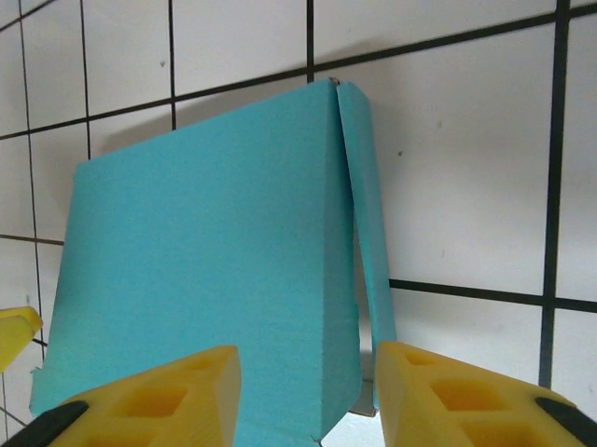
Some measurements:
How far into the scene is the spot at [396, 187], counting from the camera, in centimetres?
16.0 centimeters
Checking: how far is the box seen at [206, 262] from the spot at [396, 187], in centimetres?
9.0 centimeters
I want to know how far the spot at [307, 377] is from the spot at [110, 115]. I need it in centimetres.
23.9 centimeters
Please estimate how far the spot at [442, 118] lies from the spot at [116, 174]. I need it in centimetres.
17.9 centimeters
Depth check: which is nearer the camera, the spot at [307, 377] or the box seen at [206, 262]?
the spot at [307, 377]
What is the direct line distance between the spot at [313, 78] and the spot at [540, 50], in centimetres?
9.2 centimeters
